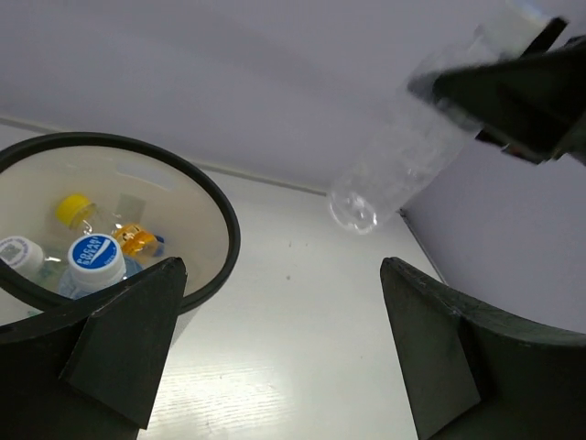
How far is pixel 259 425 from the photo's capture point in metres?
0.461

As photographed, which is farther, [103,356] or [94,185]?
[94,185]

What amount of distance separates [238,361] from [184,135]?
47.9cm

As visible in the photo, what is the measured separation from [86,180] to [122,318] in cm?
29.5

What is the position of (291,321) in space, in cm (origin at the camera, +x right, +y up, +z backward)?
(-0.7, -16.2, -60.4)

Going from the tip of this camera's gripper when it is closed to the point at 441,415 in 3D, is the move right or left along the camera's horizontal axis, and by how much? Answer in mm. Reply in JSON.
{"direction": "right", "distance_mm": 43}

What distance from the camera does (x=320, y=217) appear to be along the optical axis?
2.833 ft

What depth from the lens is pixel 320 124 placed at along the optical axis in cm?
83.2

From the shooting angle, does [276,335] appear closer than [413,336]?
No

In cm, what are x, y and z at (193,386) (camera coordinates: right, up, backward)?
(-13.0, -20.6, -45.5)

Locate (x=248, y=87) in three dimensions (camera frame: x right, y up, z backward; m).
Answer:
(-0.094, 0.276, -0.716)

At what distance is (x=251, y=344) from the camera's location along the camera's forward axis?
0.537 meters

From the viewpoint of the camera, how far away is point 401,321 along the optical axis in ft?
0.407

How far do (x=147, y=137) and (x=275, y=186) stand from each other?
11.72 inches

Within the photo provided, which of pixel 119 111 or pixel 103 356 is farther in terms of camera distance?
pixel 119 111

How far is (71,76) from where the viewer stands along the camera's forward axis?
610 mm

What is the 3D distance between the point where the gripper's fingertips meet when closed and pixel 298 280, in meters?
0.537

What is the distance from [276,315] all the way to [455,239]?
636mm

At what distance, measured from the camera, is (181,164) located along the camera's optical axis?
1.166 ft

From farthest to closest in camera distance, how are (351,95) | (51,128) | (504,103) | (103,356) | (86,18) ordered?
(351,95) > (51,128) > (86,18) > (504,103) > (103,356)

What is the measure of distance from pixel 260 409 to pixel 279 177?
573 millimetres

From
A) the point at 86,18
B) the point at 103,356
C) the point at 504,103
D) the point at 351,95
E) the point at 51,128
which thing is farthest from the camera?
the point at 351,95

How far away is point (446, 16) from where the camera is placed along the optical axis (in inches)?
28.48

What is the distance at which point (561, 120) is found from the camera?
206 millimetres

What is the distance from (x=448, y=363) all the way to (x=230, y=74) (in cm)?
70.1

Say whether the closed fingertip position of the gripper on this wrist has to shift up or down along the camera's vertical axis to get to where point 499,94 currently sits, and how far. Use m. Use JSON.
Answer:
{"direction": "up", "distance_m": 0.093}

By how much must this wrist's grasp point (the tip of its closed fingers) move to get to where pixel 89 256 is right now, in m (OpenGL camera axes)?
(-0.120, -0.003, -0.068)
